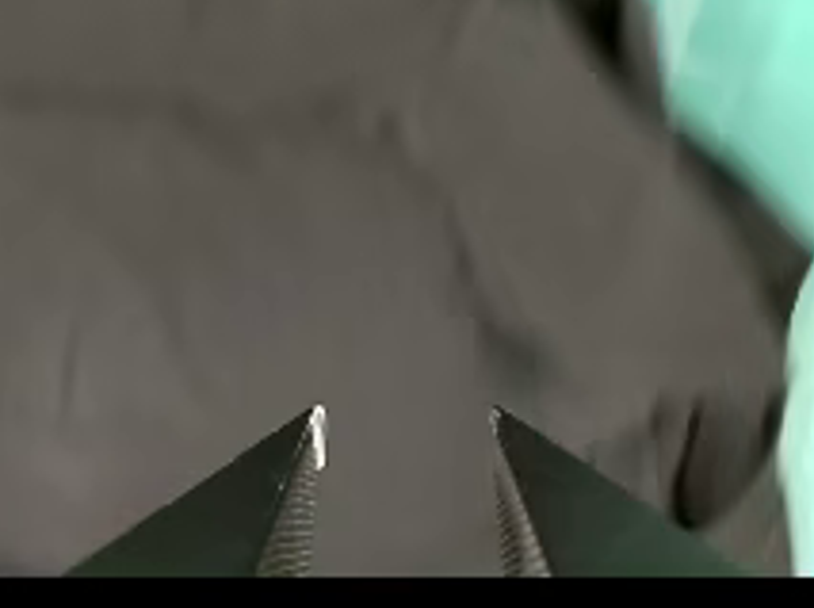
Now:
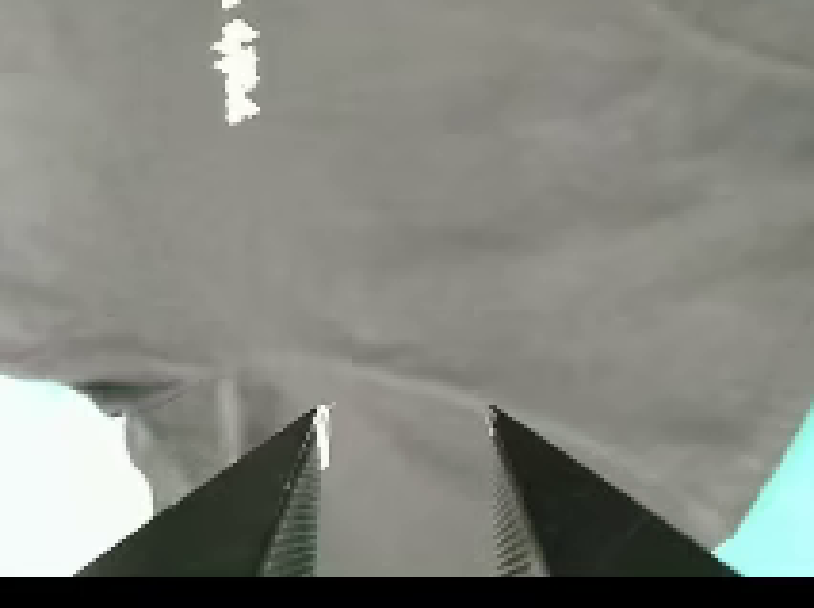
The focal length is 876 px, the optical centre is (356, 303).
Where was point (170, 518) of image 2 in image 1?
on the gripper
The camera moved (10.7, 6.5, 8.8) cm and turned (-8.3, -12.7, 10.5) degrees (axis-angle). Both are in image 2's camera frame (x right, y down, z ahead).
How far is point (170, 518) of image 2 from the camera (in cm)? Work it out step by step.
Match in image 1: it moves with the camera, so can't triangulate
Estimated depth: about 11.8 cm
